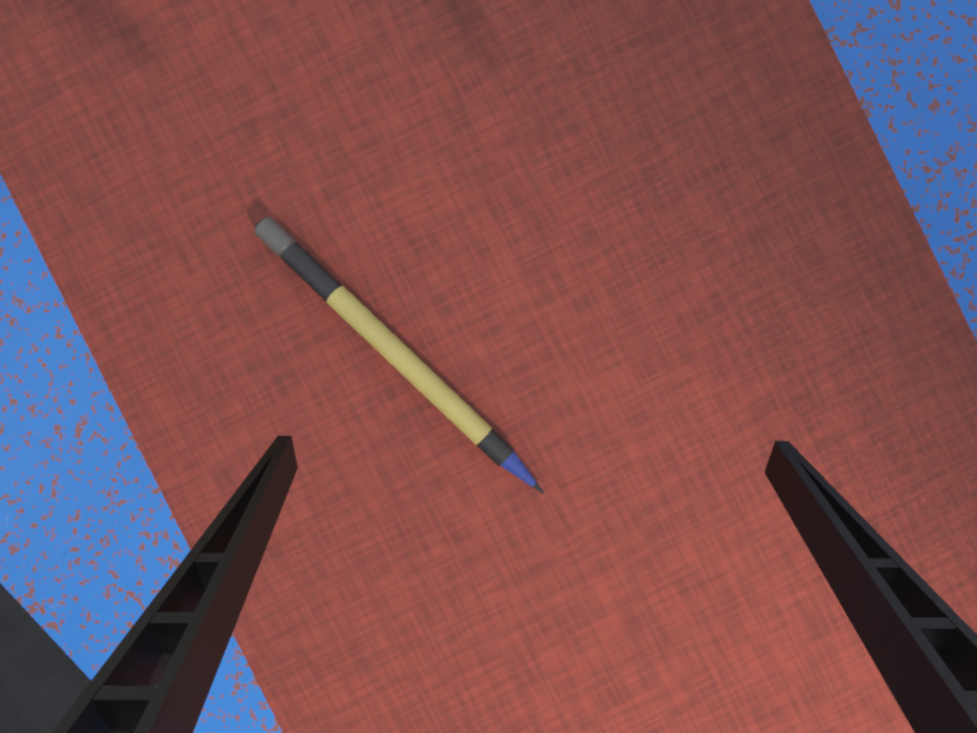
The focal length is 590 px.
wrist-cam fingertip alignment to pixel column 30, row 109 (centimetres; positive means right and down): (-17.8, -4.2)
pixel column 110, row 160 alignment move from the gripper's centerline (centimetres; count right and down as positive): (-14.8, -2.5)
the pen @ column 392, row 349 side relative to gripper (left/right): left
TCP to the pen @ column 392, row 349 along tool axis (centimetres): 9.5
fingertip-to-pixel column 375, row 215 displacement (centimetres; use signs: + is right and down and forward): (-5.0, -0.8, +12.8)
